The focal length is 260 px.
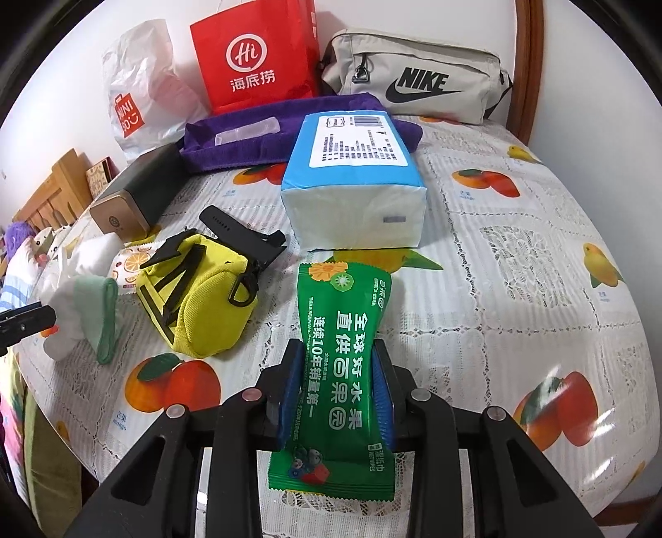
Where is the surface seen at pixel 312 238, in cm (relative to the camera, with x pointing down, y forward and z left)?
(-3.0, 17.3, 1.6)

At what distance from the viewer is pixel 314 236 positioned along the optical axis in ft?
0.561

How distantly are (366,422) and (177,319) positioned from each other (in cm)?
10.9

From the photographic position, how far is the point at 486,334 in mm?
131

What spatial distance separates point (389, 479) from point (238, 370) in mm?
98

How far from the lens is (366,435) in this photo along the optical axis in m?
0.091

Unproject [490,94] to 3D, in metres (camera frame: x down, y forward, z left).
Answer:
(-0.365, 0.329, -0.301)

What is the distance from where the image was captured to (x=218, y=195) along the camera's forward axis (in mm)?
251

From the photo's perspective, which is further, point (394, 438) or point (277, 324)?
point (277, 324)

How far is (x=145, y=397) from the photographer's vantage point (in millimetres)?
119

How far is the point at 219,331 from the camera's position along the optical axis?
0.131 meters

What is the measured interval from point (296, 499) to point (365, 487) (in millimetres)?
40

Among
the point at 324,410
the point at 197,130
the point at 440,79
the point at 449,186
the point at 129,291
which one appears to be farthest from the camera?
the point at 197,130

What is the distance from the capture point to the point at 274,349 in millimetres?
139

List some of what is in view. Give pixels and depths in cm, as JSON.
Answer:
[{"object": "yellow pouch", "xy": [195, 298], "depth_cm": 11.9}, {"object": "worktop", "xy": [517, 290], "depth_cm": 14.7}, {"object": "blue tissue pack", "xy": [356, 174], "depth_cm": 14.3}, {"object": "grey Nike bag", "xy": [418, 79], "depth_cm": 32.4}, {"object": "purple cloth", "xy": [290, 133], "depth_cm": 25.3}]

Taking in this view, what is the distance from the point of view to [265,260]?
0.536ft

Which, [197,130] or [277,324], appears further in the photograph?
[197,130]

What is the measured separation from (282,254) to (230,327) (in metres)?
0.071
